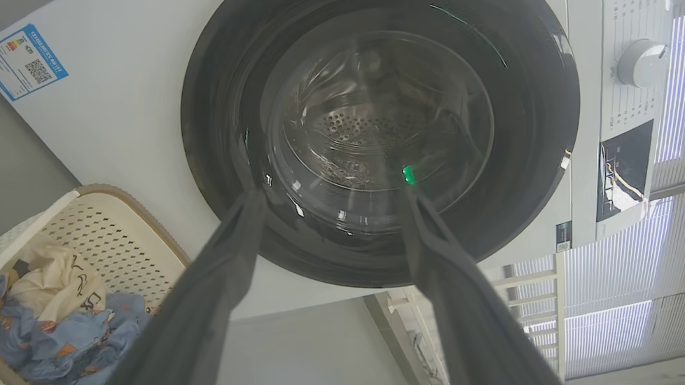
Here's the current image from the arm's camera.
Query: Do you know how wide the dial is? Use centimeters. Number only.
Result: 4.8
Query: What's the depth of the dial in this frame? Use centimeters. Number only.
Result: 37.7
